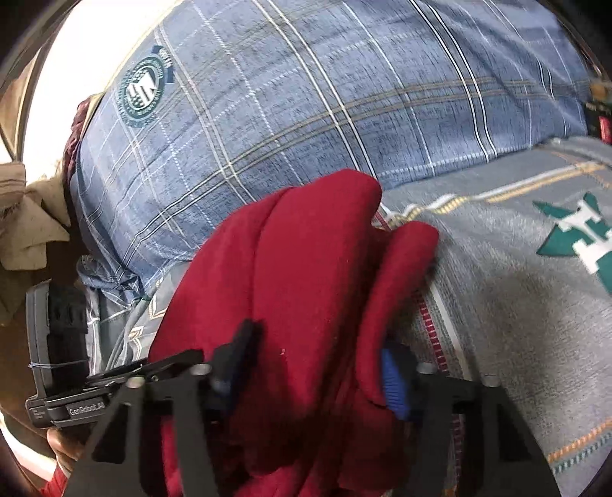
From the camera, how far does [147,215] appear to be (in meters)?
0.36

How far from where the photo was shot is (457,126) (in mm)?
186

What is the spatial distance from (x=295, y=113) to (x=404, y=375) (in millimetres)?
266

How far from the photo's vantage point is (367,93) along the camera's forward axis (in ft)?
0.65

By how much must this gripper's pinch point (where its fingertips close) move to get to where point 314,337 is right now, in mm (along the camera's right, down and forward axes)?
(1, -6, -38)

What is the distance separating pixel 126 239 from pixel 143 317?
0.19 metres

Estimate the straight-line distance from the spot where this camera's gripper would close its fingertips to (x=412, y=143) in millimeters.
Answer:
216

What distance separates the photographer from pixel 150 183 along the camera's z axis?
32.4 cm

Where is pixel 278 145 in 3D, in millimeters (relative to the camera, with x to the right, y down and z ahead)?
(-35, -137, 254)

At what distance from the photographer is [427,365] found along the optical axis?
76 mm

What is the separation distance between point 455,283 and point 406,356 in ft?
0.23

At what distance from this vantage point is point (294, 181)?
0.912ft

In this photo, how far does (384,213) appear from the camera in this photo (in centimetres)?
21.8

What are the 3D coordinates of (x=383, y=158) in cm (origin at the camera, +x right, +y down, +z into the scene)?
(8.4, -11.5, 23.6)

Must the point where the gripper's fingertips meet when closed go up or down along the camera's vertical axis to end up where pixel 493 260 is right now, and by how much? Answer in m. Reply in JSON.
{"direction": "up", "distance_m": 0.037}

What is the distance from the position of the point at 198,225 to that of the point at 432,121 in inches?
14.04

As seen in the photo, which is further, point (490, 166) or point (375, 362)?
point (490, 166)

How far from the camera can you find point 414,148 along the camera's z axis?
0.711 feet

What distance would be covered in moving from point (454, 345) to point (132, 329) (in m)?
0.52

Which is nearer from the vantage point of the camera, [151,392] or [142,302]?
[151,392]

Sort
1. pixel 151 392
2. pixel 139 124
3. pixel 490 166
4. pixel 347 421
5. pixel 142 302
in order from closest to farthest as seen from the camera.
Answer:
pixel 151 392
pixel 347 421
pixel 490 166
pixel 139 124
pixel 142 302

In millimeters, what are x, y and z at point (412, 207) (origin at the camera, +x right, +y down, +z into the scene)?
(96, -49, 199)

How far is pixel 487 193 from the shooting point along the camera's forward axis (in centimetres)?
15.5

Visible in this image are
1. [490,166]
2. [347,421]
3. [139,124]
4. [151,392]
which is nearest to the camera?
[151,392]

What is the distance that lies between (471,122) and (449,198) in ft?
0.36

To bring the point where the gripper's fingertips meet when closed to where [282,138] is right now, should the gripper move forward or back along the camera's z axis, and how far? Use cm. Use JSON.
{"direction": "forward", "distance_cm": 12.0}
